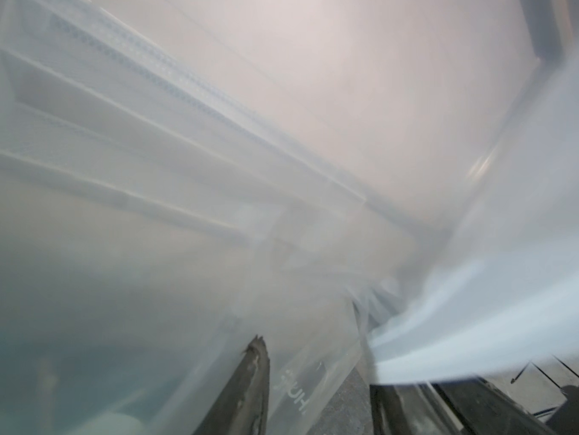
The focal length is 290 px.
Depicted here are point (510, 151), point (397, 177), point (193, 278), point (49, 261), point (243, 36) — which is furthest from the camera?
point (510, 151)

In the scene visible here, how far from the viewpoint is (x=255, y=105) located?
1.478 ft

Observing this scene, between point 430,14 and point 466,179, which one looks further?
point 466,179

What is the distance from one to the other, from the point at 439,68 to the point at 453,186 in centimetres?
32.0

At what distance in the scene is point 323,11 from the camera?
422 mm

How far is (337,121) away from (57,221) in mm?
445

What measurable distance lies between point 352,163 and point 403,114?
0.147 metres

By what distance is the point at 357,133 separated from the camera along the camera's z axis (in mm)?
544

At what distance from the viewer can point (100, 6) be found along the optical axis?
13.14 inches

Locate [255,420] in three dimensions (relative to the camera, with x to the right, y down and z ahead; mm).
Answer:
(-10, 56, 92)

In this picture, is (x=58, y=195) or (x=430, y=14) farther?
(x=430, y=14)

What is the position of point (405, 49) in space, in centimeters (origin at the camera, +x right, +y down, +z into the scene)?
(21.8, -29.5, 49.9)

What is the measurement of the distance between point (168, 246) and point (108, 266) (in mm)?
85

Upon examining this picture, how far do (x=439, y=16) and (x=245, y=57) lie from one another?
38.4 cm

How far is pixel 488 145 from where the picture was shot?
72.6cm

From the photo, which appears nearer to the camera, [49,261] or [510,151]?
[49,261]

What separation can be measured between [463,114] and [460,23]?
192 mm

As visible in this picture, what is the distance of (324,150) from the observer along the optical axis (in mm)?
532

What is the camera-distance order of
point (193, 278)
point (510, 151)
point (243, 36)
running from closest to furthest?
point (243, 36)
point (193, 278)
point (510, 151)

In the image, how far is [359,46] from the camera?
1.529 feet

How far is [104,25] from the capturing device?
0.339m

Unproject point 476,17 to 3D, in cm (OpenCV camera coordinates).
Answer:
(38.7, -38.5, 52.6)

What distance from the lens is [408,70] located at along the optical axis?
52.3 centimetres
